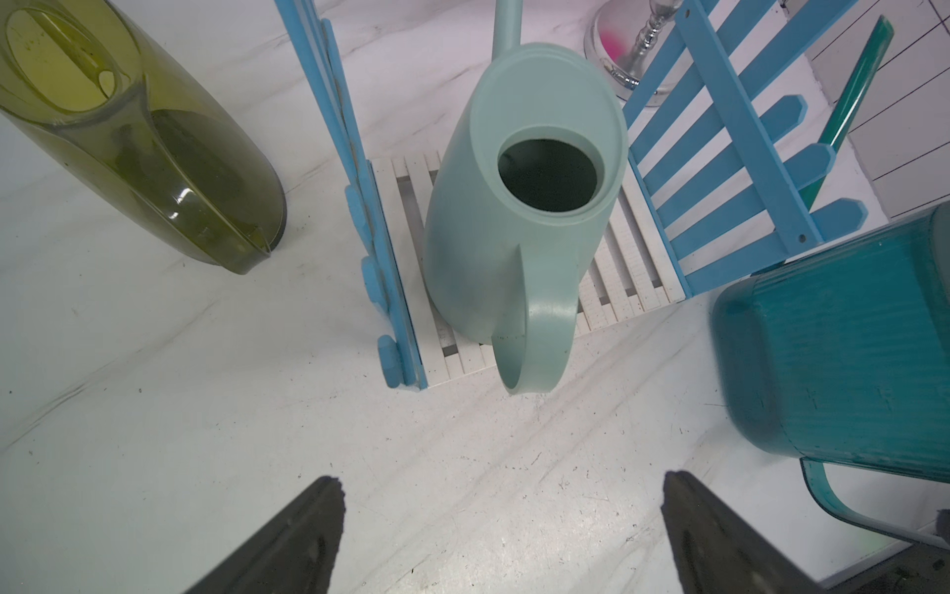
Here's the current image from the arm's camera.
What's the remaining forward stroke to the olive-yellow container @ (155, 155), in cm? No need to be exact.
13

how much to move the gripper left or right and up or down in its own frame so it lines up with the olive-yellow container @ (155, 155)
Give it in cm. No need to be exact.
18 to the left / 7 up

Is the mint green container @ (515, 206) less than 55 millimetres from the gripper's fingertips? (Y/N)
N

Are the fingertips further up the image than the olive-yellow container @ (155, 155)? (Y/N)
N

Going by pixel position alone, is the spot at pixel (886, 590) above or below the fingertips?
below

